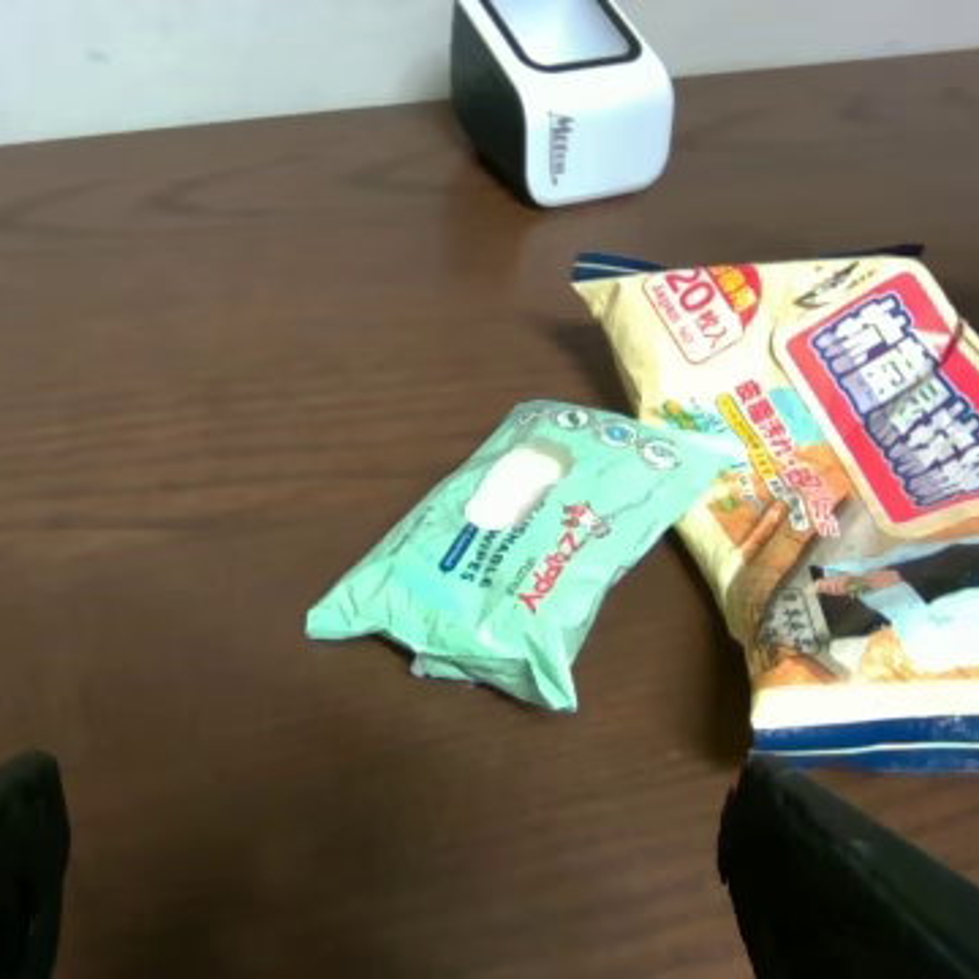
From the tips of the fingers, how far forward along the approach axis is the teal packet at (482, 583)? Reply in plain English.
The approach-axis offset between the TCP and the teal packet at (482, 583) is 13.5 cm.

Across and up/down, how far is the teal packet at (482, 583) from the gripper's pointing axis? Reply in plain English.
To center the teal packet at (482, 583) on the tool axis, the gripper moves 2.6 cm right and 5.7 cm down.

